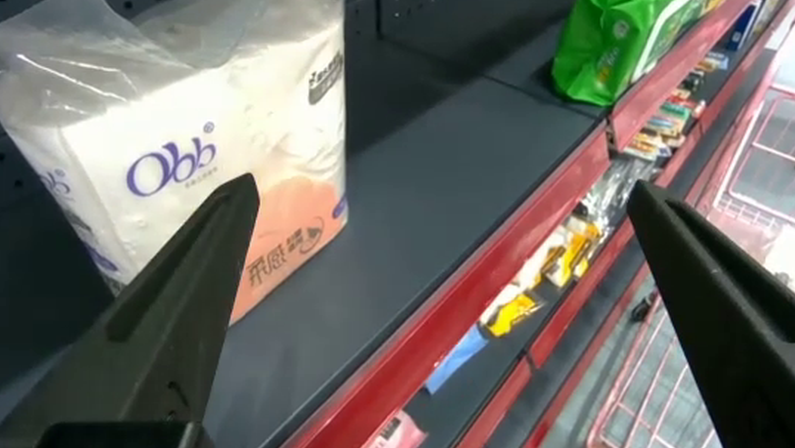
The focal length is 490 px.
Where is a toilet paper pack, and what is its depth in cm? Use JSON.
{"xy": [188, 135], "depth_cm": 21.3}
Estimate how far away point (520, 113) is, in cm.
48.8
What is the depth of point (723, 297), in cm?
8.8
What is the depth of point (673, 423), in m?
1.151
